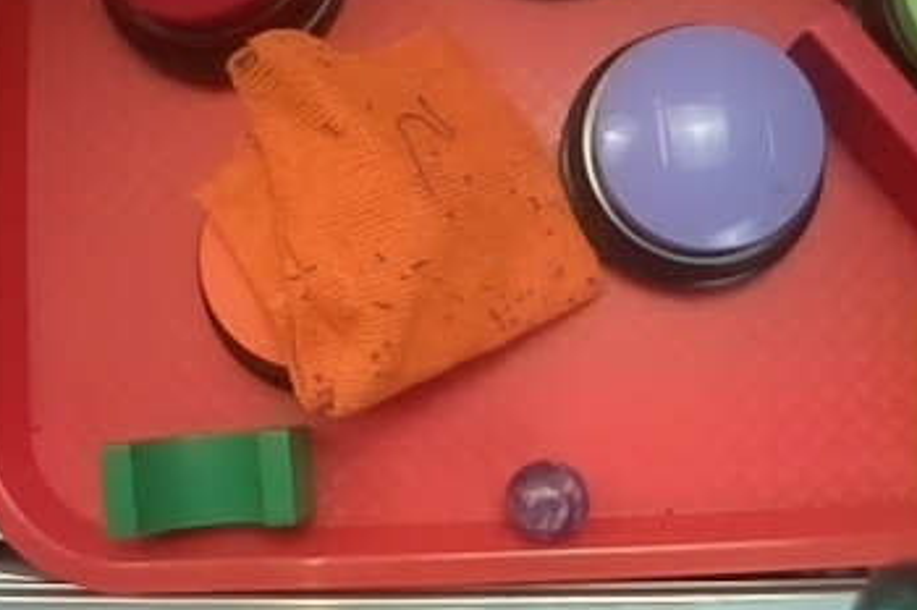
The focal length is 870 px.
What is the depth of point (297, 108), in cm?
24.1
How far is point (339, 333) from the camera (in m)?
0.240
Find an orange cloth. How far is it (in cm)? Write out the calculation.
Pixel: (399, 215)
Edge pixels: (304, 34), (462, 359)
Span in the image = √((462 - 304)² + (359 - 34)²) = 361 px
Physical span ≈ 10.2 cm
Depth = focal length · physical span / span in the image = 870 · 10.2 / 361 = 24.6 cm
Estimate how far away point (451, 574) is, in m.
0.278
